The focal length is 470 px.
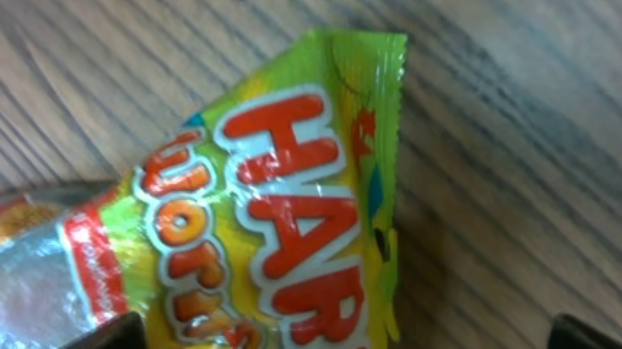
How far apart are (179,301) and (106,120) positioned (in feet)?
0.237

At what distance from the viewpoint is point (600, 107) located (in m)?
0.119

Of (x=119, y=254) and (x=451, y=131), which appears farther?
(x=451, y=131)

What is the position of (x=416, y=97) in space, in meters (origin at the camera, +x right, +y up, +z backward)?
(0.029, 0.021, -0.128)

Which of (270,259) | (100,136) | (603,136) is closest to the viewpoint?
(270,259)

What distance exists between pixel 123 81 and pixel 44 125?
30 mm

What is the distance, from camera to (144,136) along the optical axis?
144 millimetres

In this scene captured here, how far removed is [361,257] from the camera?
0.098 meters

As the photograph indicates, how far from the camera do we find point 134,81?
14.2 cm

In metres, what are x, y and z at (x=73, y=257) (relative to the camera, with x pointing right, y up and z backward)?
(-0.050, -0.017, -0.103)

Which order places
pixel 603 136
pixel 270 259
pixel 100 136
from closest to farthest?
pixel 270 259, pixel 603 136, pixel 100 136

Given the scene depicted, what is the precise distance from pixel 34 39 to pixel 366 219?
0.115 m

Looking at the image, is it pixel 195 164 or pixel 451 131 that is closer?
pixel 195 164

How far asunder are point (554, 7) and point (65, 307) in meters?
0.138

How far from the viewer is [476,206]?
13.0 cm

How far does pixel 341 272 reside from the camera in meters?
0.097

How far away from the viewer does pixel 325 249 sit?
9.7 cm

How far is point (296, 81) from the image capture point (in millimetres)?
99

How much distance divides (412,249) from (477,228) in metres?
0.020

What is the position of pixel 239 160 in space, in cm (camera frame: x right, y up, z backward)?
(-1.4, 0.3, -9.7)

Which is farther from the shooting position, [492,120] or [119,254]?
[492,120]

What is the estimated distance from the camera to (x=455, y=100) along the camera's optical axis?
0.126 metres
